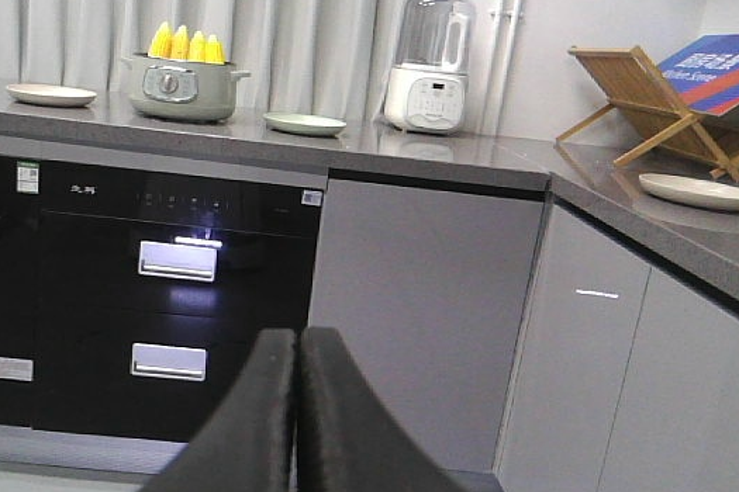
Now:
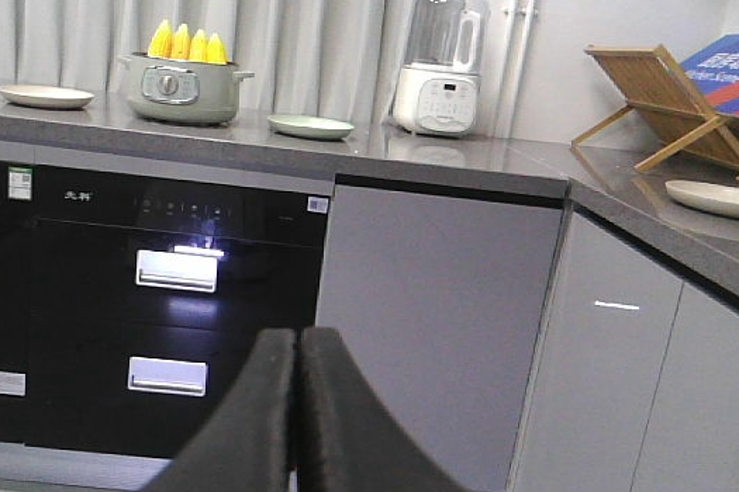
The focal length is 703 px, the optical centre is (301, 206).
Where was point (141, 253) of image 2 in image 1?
[143, 244]
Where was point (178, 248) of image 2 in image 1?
[178, 239]
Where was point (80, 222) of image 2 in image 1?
[86, 215]
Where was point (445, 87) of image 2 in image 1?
[434, 86]
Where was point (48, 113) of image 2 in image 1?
[53, 110]
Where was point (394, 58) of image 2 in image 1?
[385, 58]
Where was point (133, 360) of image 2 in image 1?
[135, 346]
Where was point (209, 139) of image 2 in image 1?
[207, 135]
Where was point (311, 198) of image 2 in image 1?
[306, 192]
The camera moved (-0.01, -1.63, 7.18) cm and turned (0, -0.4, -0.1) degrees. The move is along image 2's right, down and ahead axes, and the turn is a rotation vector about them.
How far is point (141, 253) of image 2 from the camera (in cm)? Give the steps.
Same point in image 1: (143, 244)
Lens distortion: small
Without the rotation = (143, 244) rotated by (0, 0.4, 0.1) degrees = (148, 244)
Parallax in y = 244 - 253 = -9 px, too small to triangulate
Estimated depth: about 143.1 cm
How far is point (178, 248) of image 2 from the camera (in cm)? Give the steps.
Same point in image 1: (178, 239)
Lens distortion: small
Without the rotation = (178, 239) rotated by (0, 0.4, 0.1) degrees = (183, 239)
Parallax in y = 239 - 248 = -9 px, too small to triangulate
Estimated depth: about 142.9 cm
